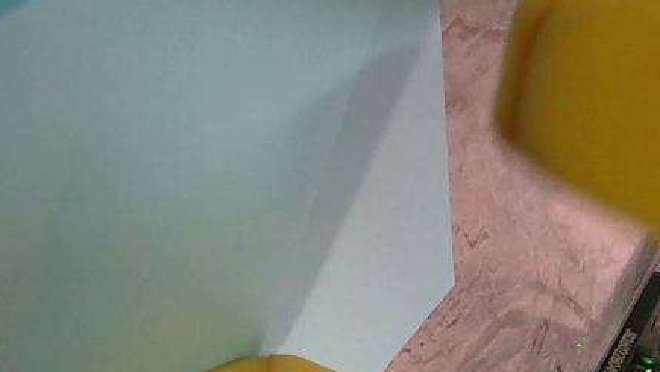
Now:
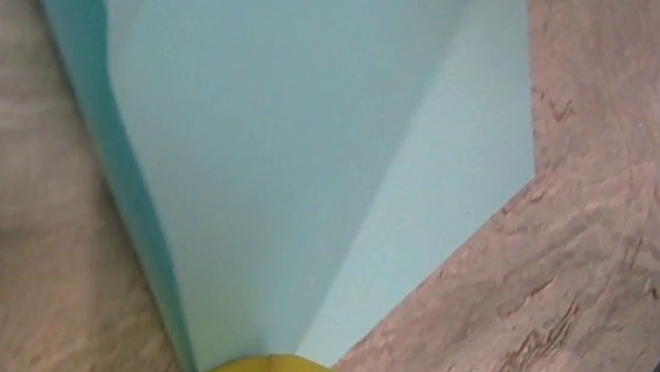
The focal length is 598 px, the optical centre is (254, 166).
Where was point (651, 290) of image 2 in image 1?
[556, 367]
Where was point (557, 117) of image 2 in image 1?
[471, 245]
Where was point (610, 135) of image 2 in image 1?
[519, 246]
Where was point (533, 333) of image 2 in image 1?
out of view
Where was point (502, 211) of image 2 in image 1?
[420, 344]
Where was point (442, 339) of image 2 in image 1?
out of view
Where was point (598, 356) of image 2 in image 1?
out of view
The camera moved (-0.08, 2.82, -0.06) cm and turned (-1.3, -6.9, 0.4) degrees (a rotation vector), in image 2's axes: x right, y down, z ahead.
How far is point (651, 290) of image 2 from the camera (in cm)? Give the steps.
In image 1: (556, 367)
Lens distortion: small
Corrected for the turn = (556, 367) rotated by (1.3, 6.9, -0.4) degrees = (651, 363)
Disparity in y = 363 - 290 = 73 px
Pixels from centre = 363 - 166 = 197 px
Depth = (focal length * move down - pixels from centre * move ahead) / disparity = (598 * 2.82 - 197 * (-0.06)) / 73 = (1686.36 - (-11.82)) / 73 = 1698.18 / 73 = 23.3 cm
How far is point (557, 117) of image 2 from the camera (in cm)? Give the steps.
In image 1: (471, 245)
Lens distortion: small
Corrected for the turn = (471, 245) rotated by (1.3, 6.9, -0.4) degrees = (556, 233)
Disparity in y = 233 - 117 = 116 px
Pixels from centre = 233 - 166 = 67 px
Depth = (focal length * move down - pixels from centre * move ahead) / disparity = (598 * 2.82 - 67 * (-0.06)) / 116 = (1686.36 - (-4.02)) / 116 = 1690.38 / 116 = 14.6 cm
